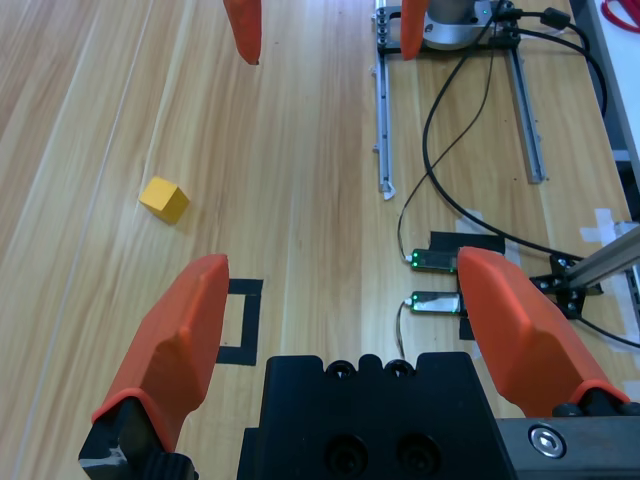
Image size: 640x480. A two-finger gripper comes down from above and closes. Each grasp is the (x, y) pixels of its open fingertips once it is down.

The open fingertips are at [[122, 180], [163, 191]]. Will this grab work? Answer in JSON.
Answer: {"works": false, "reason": "finger_hits_object"}

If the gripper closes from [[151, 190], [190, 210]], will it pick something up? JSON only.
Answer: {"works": true}

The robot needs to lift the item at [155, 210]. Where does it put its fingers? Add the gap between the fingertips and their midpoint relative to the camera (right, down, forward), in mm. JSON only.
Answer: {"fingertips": [[141, 228], [171, 173]], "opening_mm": 86, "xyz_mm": [-218, -57, 526]}

